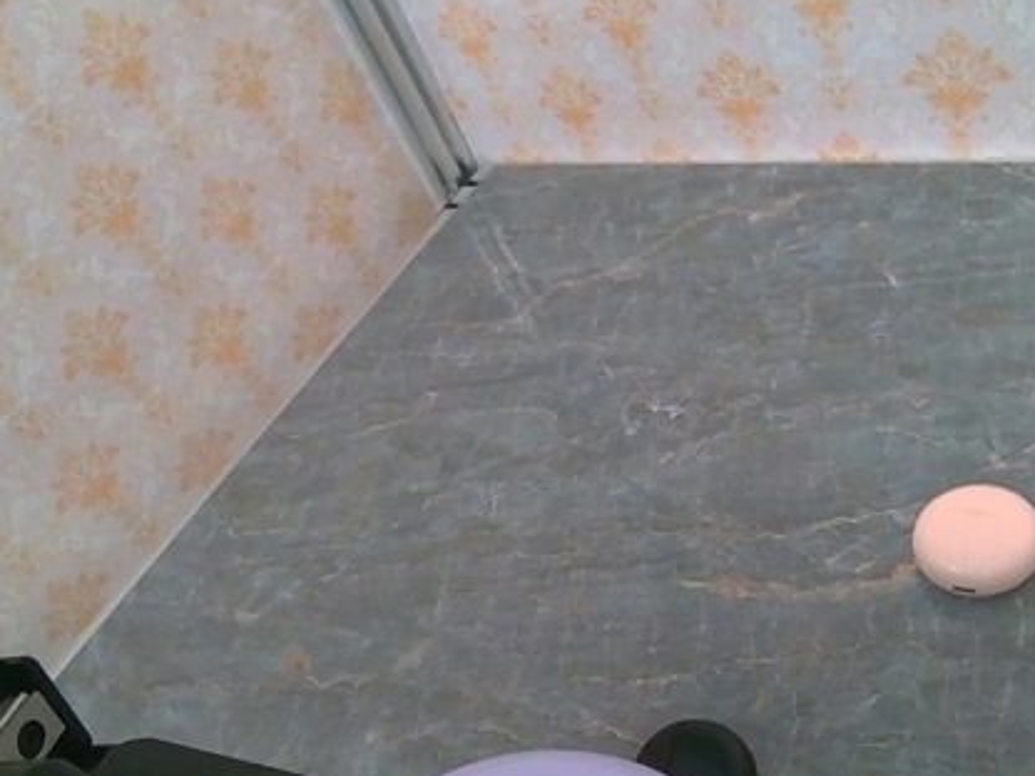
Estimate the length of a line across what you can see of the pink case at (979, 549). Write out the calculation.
Actual span ≈ 4.7 cm
Edge pixels: (979, 486), (979, 598)
Span in pixels = 598 - 486 = 112 px
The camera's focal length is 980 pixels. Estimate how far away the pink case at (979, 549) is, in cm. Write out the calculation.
Depth = focal length · actual span / span in pixels = 980 · 4.7 / 112 = 41.1 cm
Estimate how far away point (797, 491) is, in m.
0.463
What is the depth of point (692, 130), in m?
0.687
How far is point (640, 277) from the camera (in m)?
0.619
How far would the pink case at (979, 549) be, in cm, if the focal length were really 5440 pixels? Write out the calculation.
Depth = focal length · actual span / span in pixels = 5440 · 4.7 / 112 = 228.3 cm
